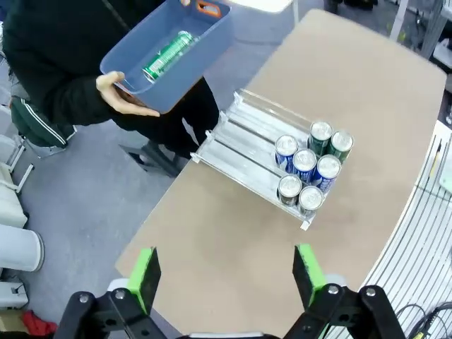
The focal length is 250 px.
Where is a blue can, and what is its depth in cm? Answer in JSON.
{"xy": [328, 167], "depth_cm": 51.2}
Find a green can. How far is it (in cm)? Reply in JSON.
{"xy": [173, 51], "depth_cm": 50.3}
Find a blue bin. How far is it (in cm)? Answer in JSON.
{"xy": [206, 19], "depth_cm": 55.2}
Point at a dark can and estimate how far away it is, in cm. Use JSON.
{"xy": [320, 130], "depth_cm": 54.1}
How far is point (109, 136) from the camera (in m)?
2.023
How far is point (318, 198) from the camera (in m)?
0.517
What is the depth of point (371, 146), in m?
0.637
